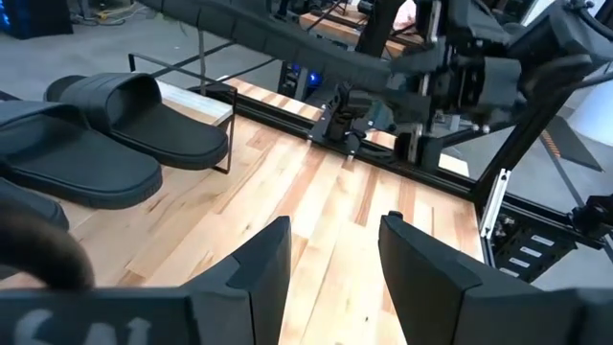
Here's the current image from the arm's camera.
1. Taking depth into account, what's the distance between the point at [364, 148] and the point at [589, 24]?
about 20.1 inches
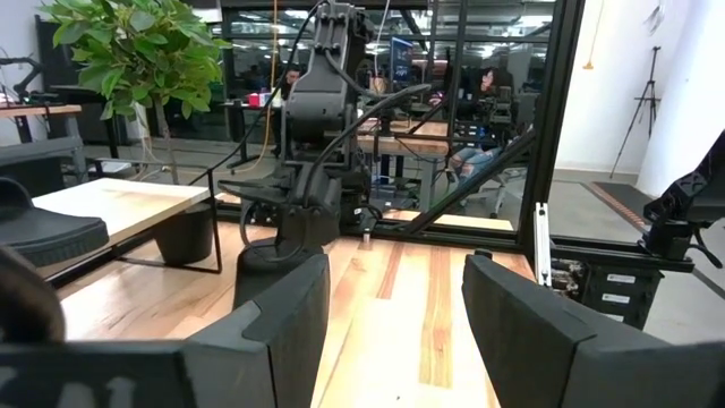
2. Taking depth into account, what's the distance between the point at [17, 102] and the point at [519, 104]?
about 152.5 inches
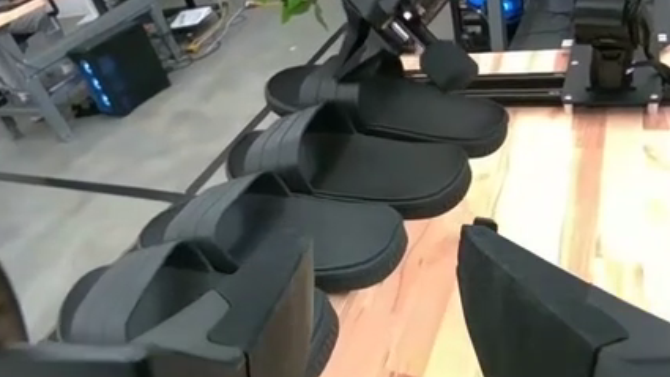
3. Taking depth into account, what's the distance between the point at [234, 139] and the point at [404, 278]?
about 88.8 inches
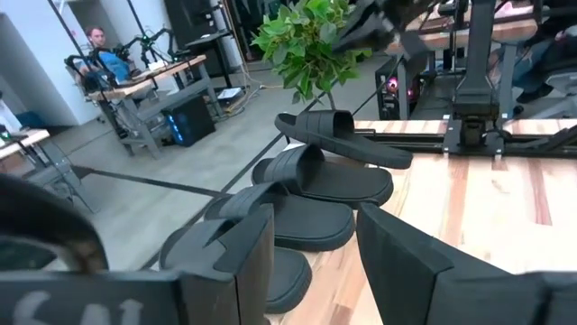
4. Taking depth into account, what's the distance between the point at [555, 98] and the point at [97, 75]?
about 169.1 inches
